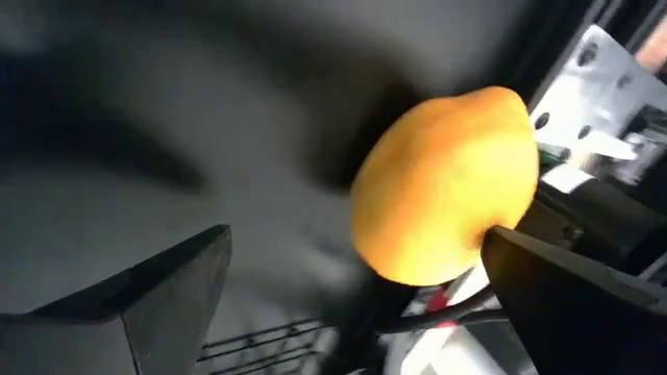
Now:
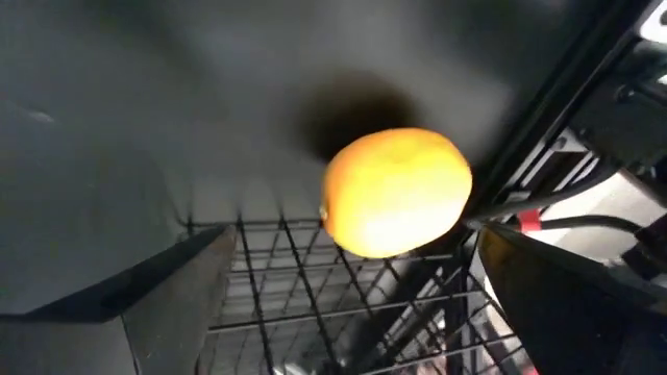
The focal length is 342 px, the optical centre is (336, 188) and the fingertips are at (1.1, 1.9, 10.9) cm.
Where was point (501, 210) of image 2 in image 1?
[413, 327]
